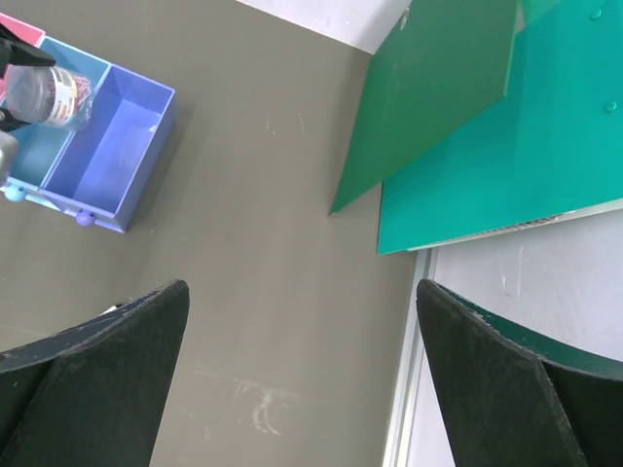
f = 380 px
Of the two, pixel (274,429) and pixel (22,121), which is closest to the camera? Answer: Pixel (22,121).
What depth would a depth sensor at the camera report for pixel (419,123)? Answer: Approx. 34.2 cm.
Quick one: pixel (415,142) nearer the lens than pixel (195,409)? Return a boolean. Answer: True
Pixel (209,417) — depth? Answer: Approx. 43.6 cm.
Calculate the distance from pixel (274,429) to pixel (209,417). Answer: Approx. 7.7 cm.
